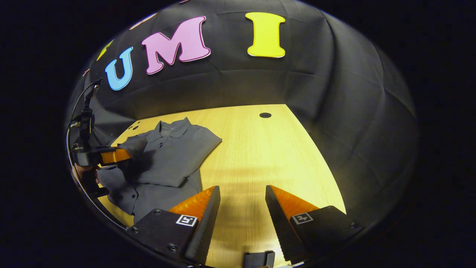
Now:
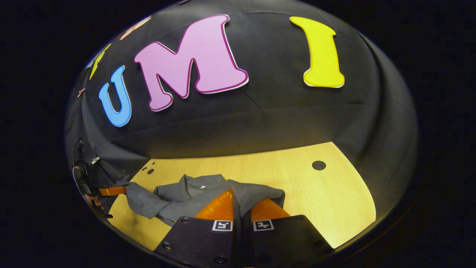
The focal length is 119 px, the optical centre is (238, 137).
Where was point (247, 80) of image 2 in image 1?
[209, 53]
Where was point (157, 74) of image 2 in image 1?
[156, 51]
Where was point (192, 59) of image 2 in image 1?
[179, 43]
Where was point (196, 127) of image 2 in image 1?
[176, 85]
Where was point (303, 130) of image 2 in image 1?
[252, 88]
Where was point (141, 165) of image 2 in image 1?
[128, 126]
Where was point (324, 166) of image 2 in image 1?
[269, 116]
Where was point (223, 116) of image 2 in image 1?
[194, 76]
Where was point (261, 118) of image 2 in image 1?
[219, 77]
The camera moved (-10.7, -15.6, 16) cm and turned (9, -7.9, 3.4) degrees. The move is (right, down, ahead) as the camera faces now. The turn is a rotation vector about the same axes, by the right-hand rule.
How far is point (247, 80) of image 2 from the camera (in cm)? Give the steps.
In image 1: (209, 53)
Lens distortion: too large to triangulate
Depth by eye ≈ 27.7 cm
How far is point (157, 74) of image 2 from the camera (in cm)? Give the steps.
In image 1: (156, 51)
Lens distortion: too large to triangulate
Depth by eye ≈ 25.2 cm
